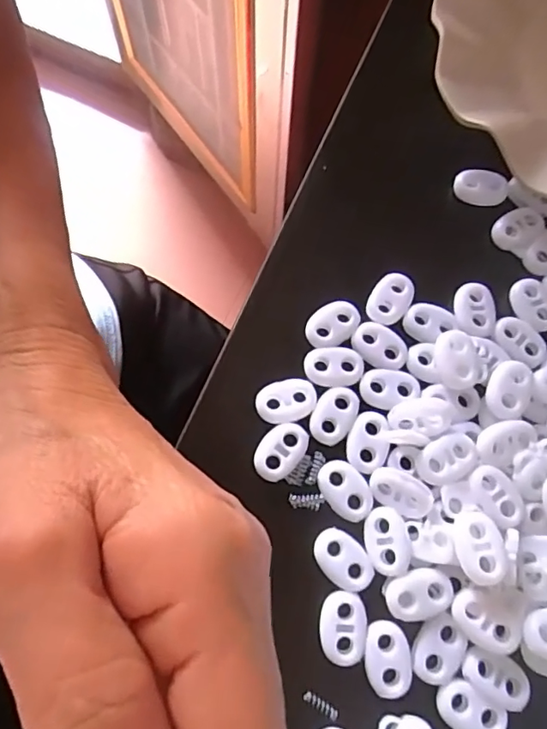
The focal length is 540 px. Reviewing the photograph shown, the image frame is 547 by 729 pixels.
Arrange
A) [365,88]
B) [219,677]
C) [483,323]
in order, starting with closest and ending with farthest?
[219,677], [483,323], [365,88]

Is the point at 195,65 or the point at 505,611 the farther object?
the point at 195,65

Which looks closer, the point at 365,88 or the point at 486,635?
the point at 486,635

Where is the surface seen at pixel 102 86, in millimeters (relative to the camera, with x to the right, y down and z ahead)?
(-369, -601, 1157)

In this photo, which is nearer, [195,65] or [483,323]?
[483,323]

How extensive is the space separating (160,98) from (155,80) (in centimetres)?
3.7

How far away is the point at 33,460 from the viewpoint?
111 millimetres

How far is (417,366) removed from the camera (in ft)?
0.68

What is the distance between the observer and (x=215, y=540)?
11.2cm

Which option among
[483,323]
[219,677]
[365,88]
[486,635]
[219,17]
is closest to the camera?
[219,677]

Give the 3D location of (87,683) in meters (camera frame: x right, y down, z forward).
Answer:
(-0.032, 0.056, 0.094)

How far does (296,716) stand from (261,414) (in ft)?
0.33

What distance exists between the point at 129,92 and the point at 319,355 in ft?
3.77

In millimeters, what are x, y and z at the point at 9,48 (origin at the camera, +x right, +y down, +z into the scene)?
(-107, -128, 217)

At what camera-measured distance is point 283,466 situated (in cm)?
19.3

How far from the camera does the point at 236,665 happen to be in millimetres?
105

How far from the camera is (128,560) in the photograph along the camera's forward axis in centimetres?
10.4

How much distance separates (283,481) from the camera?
194 mm

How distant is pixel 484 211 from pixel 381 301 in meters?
0.07

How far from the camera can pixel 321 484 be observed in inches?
7.58

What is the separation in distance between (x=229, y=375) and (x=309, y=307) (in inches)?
1.63

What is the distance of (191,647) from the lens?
0.10m

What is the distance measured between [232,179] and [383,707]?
84.4cm
